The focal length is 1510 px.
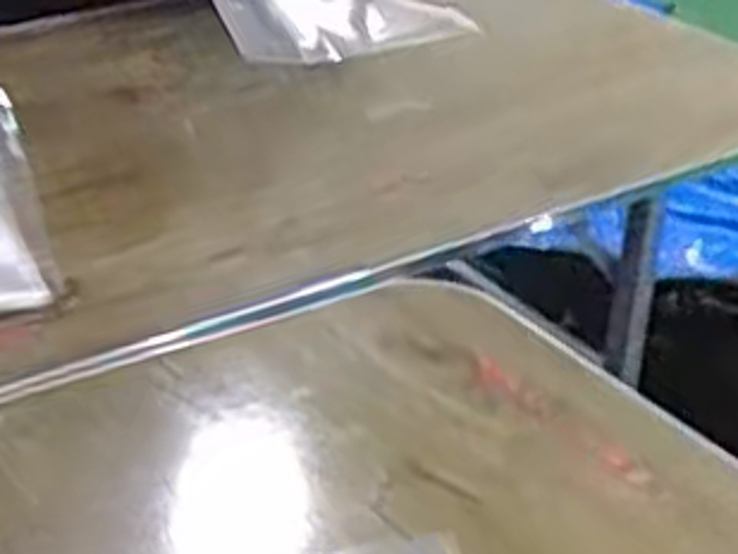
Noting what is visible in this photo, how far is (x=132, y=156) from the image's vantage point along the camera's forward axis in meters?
1.248

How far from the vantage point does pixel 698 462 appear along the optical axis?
92.6 centimetres

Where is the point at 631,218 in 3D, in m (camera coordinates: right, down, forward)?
(0.267, -0.060, 1.551)

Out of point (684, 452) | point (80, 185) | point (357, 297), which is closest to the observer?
point (684, 452)

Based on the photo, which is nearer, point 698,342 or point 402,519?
point 402,519

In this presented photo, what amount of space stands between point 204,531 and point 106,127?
0.541 meters

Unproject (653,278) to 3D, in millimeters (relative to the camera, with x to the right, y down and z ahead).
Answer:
(294, 1, 1582)

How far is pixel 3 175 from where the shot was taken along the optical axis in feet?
3.747

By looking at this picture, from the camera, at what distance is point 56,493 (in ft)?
2.736

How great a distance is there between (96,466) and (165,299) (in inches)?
7.18

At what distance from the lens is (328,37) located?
1.393m

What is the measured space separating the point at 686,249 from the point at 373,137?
74.8 cm

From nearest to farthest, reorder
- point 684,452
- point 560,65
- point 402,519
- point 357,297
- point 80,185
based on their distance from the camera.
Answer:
point 402,519 < point 684,452 < point 357,297 < point 80,185 < point 560,65

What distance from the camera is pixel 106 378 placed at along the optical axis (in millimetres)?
935

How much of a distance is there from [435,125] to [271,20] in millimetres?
198

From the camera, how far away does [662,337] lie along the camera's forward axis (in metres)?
1.616

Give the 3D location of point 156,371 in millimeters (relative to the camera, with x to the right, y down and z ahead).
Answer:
(-135, 60, 949)

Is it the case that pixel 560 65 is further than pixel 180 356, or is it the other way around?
pixel 560 65

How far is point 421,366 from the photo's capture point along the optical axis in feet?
3.207

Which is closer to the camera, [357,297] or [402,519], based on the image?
[402,519]

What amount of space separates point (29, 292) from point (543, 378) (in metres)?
0.343

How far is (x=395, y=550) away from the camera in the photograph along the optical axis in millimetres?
824

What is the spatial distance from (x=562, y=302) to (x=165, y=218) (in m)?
0.549
